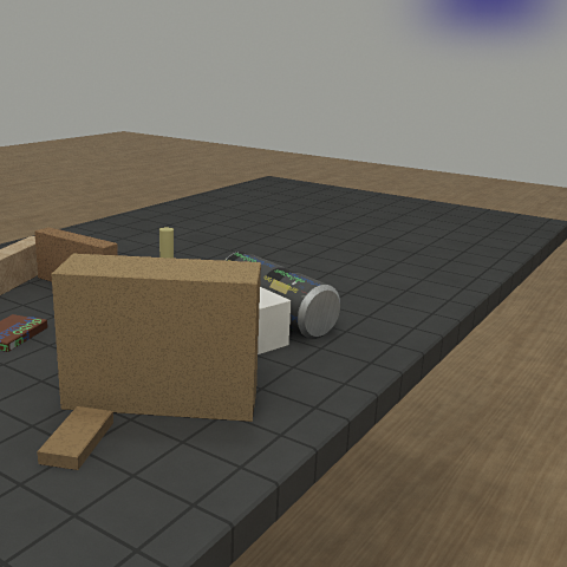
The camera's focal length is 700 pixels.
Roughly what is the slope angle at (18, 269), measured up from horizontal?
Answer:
~90 degrees
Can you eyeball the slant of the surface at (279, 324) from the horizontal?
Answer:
~90 degrees
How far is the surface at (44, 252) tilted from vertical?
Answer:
~0 degrees
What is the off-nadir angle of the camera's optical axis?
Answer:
~71 degrees
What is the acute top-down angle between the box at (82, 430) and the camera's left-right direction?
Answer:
~81 degrees
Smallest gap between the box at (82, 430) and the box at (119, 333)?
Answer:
~1cm
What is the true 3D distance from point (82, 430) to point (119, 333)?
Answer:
~7cm
